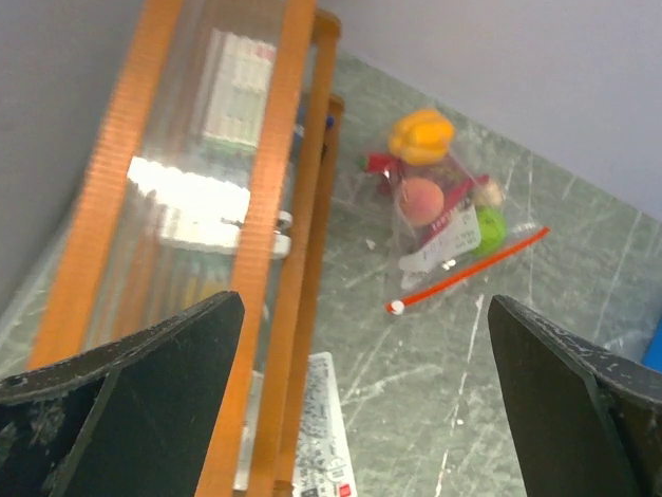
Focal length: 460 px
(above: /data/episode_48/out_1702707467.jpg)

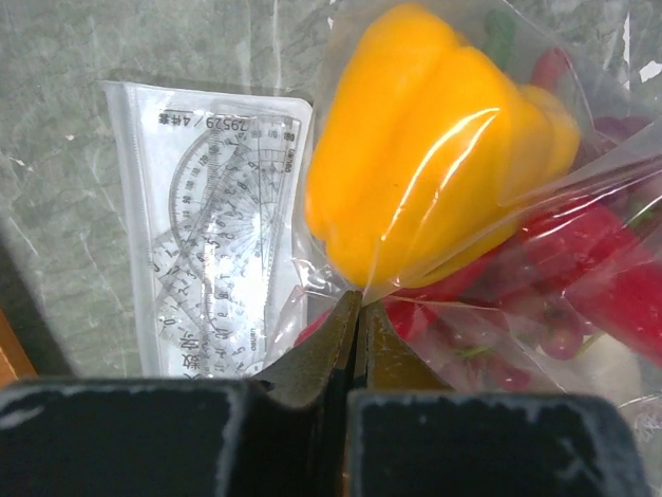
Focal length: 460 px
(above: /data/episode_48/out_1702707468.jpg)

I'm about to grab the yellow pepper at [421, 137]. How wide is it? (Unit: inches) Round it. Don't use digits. Two inches.
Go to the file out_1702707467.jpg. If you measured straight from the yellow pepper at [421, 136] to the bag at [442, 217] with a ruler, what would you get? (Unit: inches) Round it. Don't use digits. Four inches.
